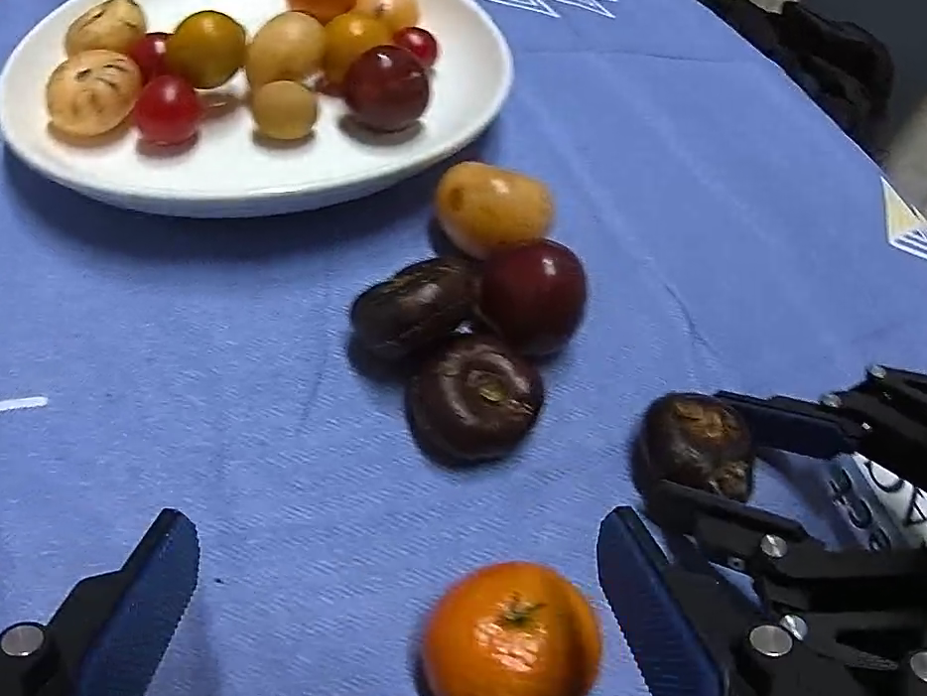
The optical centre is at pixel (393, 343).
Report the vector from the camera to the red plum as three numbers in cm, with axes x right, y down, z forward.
4.4, -1.9, 19.7
